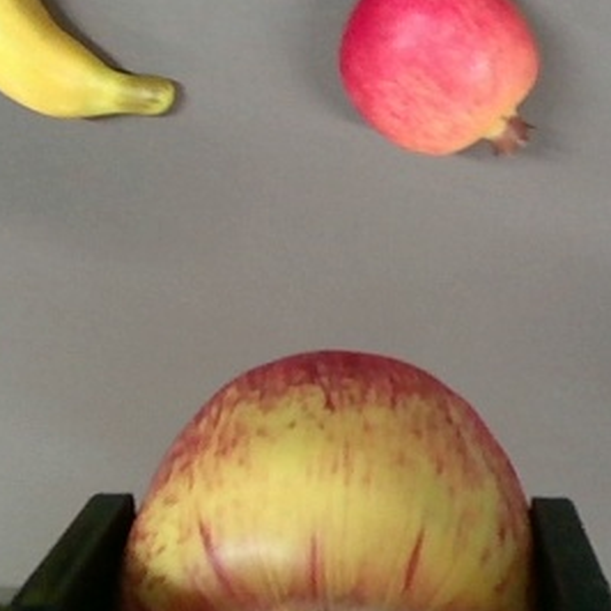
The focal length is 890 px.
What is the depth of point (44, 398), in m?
0.472
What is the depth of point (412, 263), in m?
0.427
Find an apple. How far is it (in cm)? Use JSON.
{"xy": [325, 600], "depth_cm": 12.2}
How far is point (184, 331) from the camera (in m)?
0.452
